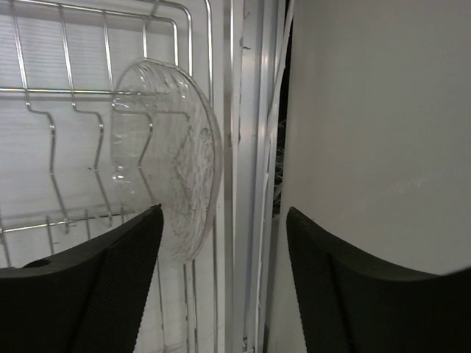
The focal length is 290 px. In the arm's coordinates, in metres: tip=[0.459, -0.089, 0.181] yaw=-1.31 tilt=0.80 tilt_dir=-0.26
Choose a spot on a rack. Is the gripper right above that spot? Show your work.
Rack: at (105, 209)
Spot straight below the gripper: (202, 198)
Offset right in the picture ≈ -0.050 m
Offset up in the picture ≈ -0.044 m
Picture right, in the arm's axes = (cos(yaw), sin(yaw)) = (cos(-1.31), sin(-1.31)) = (0.258, -0.966)
Picture up, in the arm's axes = (-sin(yaw), cos(yaw)) = (0.966, 0.258)
Move = offset right × picture right + offset up × picture up = -0.050 × (0.258, -0.966) + (-0.044) × (0.966, 0.258) = (-0.055, 0.037) m
New position = tip + move = (0.459, -0.089) + (-0.055, 0.037) = (0.404, -0.052) m
Length of the move = √((-0.055)² + 0.037²) = 0.066 m
Lined up (within 0.02 m)? 0.066 ≥ 0.02, so no
